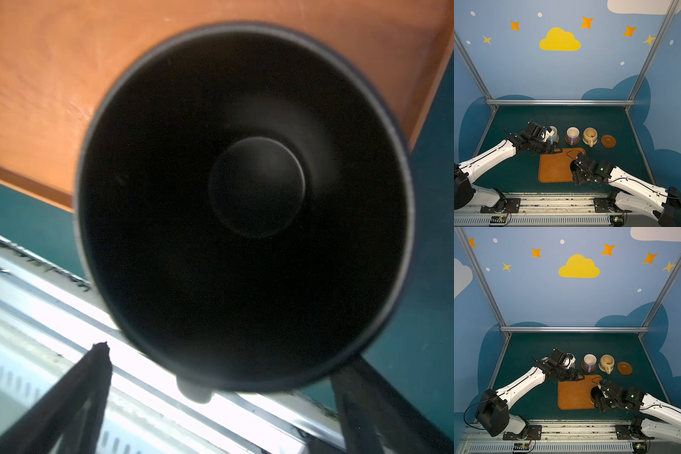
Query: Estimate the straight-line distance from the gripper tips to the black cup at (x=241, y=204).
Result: 0.080 m
